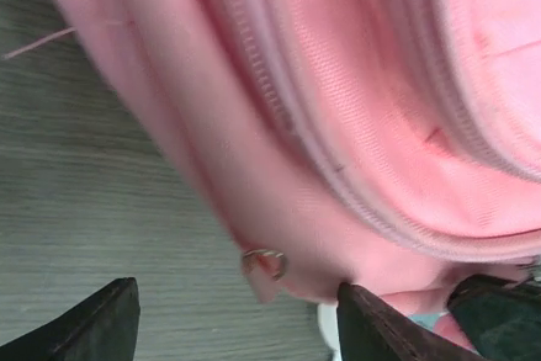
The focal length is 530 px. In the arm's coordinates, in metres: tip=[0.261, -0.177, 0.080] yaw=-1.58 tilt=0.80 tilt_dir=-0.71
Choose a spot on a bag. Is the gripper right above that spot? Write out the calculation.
Bag: pixel (431, 101)
Where the gripper would land: (140, 236)
Gap right in the image ≈ 0.016 m
Gap up in the image ≈ 0.055 m
Image right, in the arm's axes = (cos(yaw), sin(yaw)) = (cos(-1.58), sin(-1.58)) = (-0.009, -1.000)
Image up, in the arm's axes = (-sin(yaw), cos(yaw)) = (1.000, -0.009)
Move = gap right · image right + gap up · image up = 0.016 · (-0.009, -1.000) + 0.055 · (1.000, -0.009) = (0.055, -0.016) m
Goal = tip + move = (0.261, -0.177) + (0.055, -0.016) = (0.316, -0.193) m
Length of the move = √(0.055² + (-0.016)²) = 0.057 m
Lined up (within 0.02 m)? 0.057 ≥ 0.02, so no
